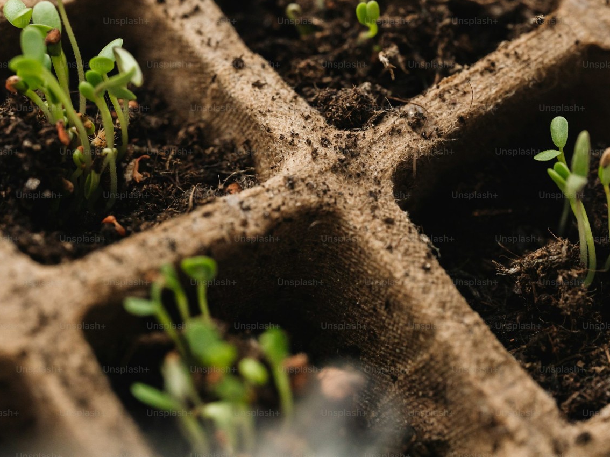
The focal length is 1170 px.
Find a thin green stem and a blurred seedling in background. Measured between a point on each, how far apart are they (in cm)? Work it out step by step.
Thin green stem: at (71, 39), depth ≈ 16.0 cm
Blurred seedling in background: at (576, 186), depth ≈ 14.5 cm
Offset across the image ≈ 6.8 cm
Depth offset = 16.0 − 14.5 = 1.5 cm
Straight-line distance = √(offset across the image² + depth offset²) = √(6.8² + 1.5²) = 7.0 cm
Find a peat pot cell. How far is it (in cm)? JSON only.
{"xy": [47, 163], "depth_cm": 15.2}
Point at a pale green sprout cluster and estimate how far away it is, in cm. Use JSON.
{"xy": [88, 84], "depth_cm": 14.8}
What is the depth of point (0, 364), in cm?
13.5
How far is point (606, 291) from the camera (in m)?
0.161
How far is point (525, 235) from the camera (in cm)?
17.0
